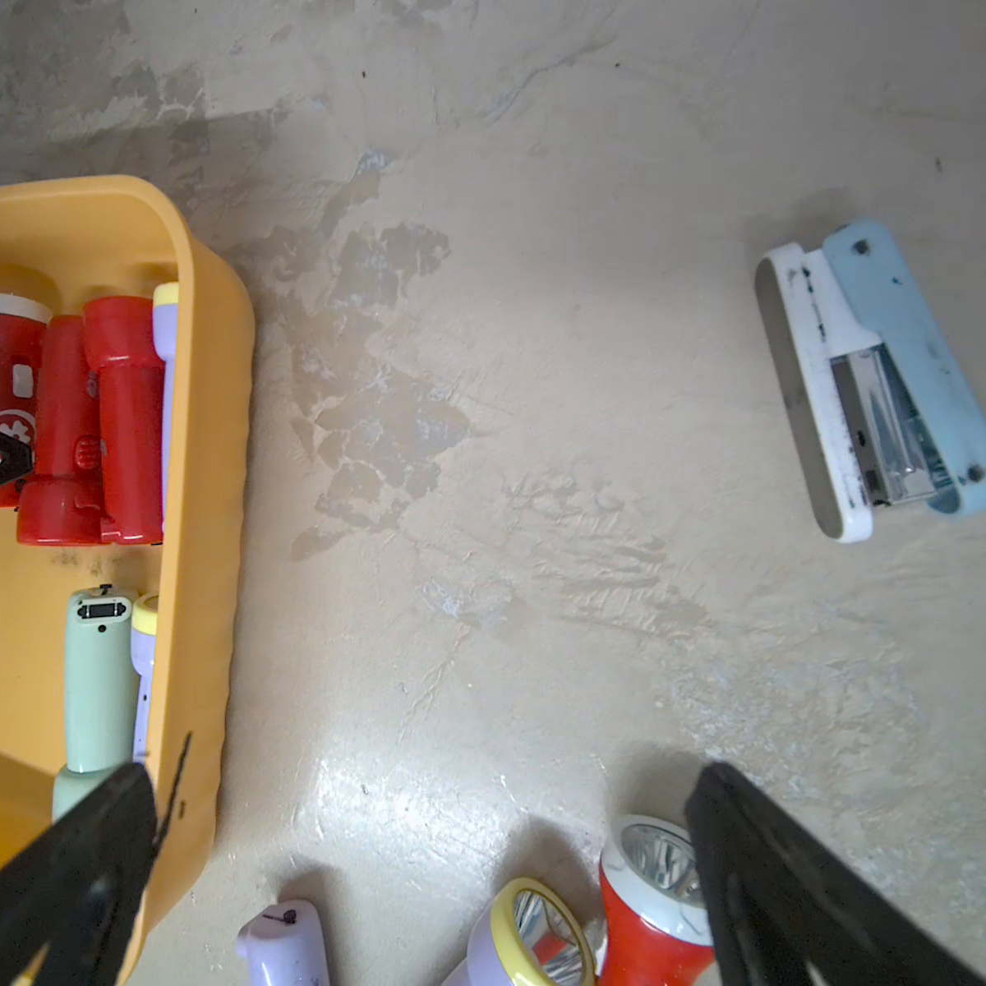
Distance from the claw tips to the pale blue stapler at (880,377) is estimated at 0.21 m.
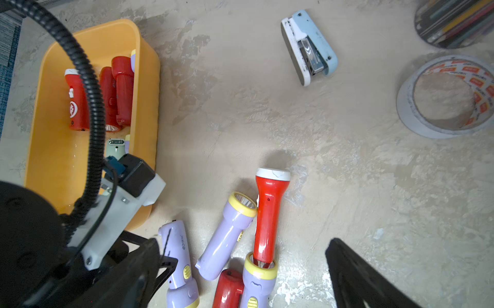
Distance from the claw tips to the pale blue stapler at (308,48) is estimated at 0.27 m.
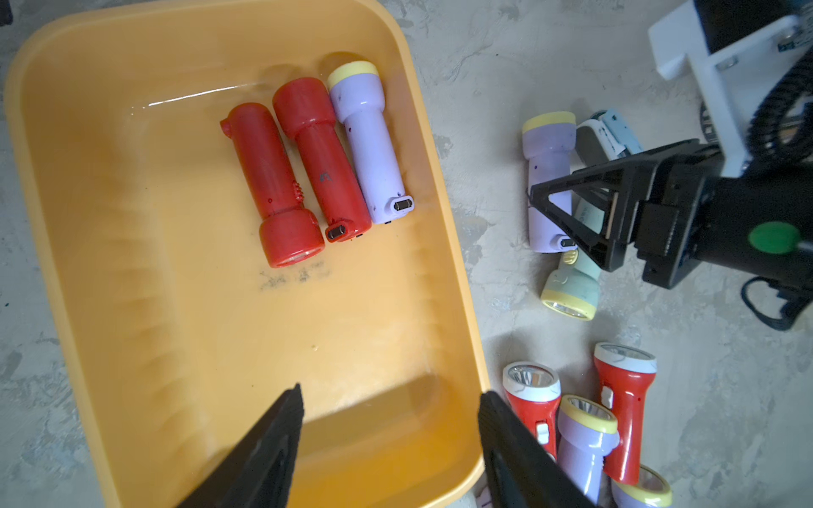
Distance from the claw tips to the yellow tray at (198,308) is estimated at 0.22 m.
